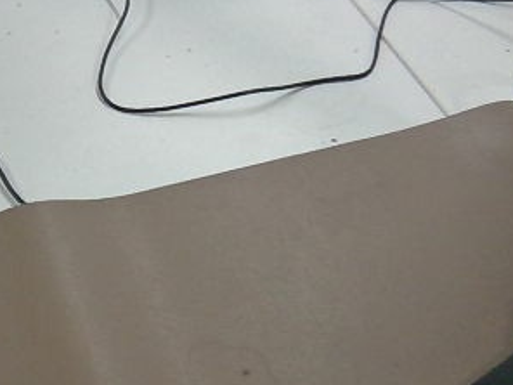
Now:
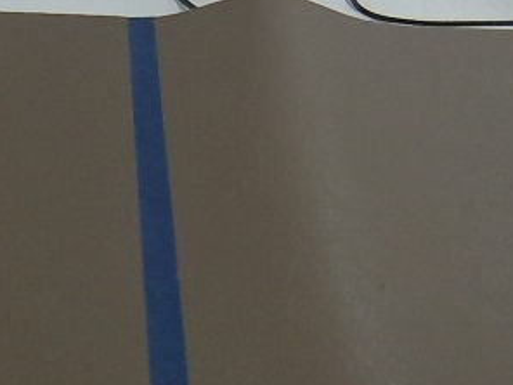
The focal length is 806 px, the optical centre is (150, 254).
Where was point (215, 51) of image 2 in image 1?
out of view
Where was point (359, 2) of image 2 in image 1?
[110, 98]
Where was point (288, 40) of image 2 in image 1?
[47, 237]
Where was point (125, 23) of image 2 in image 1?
out of view
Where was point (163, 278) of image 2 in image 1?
out of view
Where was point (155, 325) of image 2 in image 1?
out of view
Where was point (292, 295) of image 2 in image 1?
out of view
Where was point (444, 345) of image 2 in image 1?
out of view
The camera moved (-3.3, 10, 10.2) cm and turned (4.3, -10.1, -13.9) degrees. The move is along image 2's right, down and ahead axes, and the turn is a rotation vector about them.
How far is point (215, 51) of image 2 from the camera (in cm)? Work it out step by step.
Match in image 1: out of view, so can't triangulate
Estimated depth ≈ 30.3 cm
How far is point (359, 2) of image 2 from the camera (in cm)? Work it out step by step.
Match in image 1: (110, 98)
Lens distortion: small
Without the rotation = (110, 98) rotated by (-4.3, 10.1, 13.9) degrees = (282, 170)
Parallax in y = 170 - 2 = 168 px
Pixels from centre = 170 - 254 = -84 px
Depth = (focal length · move down - pixels from centre · move ahead) / parallax = (806 · 10 - (-84) · 10.2) / 168 = (8060 - (-856.8)) / 168 = 8916.8 / 168 = 53.1 cm
